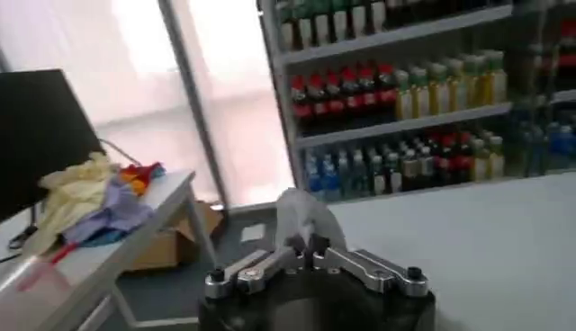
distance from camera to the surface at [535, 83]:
1.06 m
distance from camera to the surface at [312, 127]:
1.32 m
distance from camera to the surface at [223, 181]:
2.12 m
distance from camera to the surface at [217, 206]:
2.19 m
